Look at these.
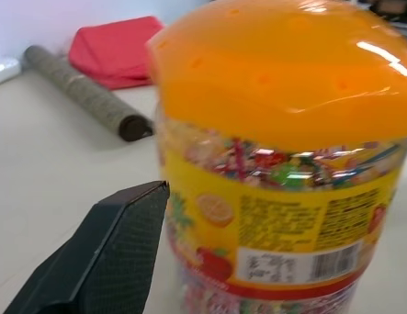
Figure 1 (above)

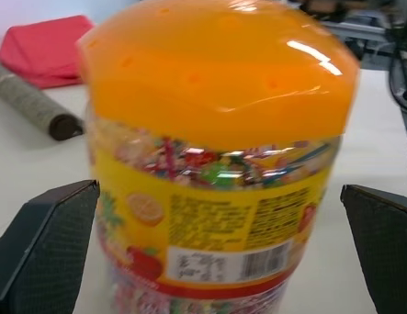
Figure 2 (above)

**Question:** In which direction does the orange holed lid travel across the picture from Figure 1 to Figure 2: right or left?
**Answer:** left

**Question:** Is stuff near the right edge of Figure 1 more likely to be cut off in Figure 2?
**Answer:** no

